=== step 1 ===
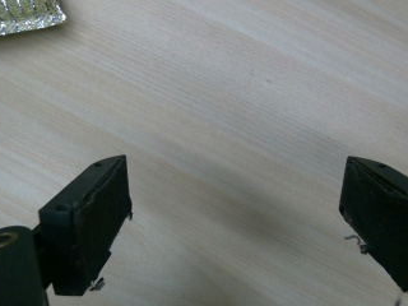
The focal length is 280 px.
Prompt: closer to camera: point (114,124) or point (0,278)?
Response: point (0,278)

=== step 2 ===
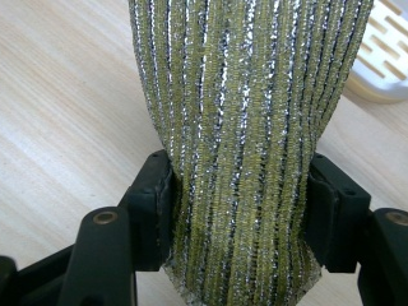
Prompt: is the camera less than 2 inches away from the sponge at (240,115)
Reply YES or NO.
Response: NO

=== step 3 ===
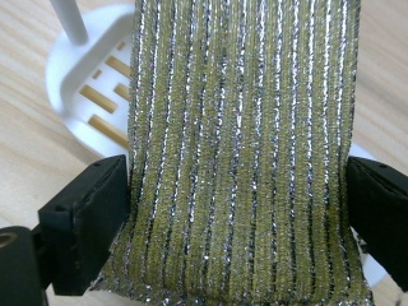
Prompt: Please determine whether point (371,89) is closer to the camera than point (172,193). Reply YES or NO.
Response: NO

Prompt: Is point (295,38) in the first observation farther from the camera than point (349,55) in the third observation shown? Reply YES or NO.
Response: YES

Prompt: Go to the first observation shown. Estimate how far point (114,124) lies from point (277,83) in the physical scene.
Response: approx. 4 inches

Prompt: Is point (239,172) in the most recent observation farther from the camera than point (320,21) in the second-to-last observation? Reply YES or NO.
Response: YES

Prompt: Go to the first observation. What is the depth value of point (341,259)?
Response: approx. 5 inches

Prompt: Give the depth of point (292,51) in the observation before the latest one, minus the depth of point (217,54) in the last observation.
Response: -1 inch

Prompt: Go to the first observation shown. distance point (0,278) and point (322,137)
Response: approx. 5 inches

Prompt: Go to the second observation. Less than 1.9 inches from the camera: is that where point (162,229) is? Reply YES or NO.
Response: NO

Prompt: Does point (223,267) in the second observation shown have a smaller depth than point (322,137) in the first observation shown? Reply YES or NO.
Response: YES

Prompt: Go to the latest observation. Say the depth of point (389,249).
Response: approx. 3 inches

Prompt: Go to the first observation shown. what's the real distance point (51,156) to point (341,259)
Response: approx. 6 inches

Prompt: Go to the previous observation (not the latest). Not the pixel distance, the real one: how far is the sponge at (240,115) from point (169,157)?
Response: approx. 1 inch

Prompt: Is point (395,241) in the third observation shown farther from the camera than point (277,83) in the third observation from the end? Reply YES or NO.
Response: NO

